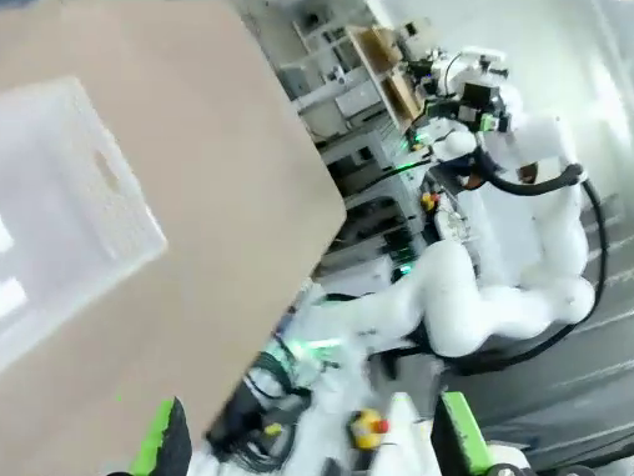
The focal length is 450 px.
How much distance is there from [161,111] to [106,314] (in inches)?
12.68

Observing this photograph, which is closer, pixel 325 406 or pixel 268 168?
pixel 268 168

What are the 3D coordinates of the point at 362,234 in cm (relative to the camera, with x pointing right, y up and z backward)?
(26.8, 2.3, -265.3)

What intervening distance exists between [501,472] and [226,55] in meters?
0.891

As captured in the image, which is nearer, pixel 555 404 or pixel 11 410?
pixel 11 410

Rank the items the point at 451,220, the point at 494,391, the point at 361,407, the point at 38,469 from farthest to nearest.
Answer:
the point at 494,391
the point at 451,220
the point at 361,407
the point at 38,469

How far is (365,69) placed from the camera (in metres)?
2.207

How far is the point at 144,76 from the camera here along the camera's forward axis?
0.611m

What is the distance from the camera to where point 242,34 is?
938mm

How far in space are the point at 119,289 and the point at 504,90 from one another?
2.238 feet

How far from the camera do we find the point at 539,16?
3.581 m

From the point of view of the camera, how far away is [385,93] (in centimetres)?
214.6

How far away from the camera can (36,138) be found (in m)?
0.422

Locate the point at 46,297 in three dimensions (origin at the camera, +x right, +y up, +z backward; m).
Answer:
(-0.261, -0.055, -0.381)

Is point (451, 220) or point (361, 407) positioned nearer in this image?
point (361, 407)

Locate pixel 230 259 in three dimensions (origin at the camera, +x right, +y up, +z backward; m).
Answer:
(-0.126, -0.030, -0.649)

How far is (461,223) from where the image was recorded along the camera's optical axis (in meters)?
2.440

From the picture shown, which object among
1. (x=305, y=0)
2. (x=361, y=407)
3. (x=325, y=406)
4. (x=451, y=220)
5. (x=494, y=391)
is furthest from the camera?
(x=305, y=0)

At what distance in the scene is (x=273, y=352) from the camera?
0.908 m

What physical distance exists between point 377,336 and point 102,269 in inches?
25.69

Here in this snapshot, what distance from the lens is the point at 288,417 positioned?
803 mm

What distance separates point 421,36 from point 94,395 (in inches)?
175.71

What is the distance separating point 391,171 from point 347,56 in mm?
1916
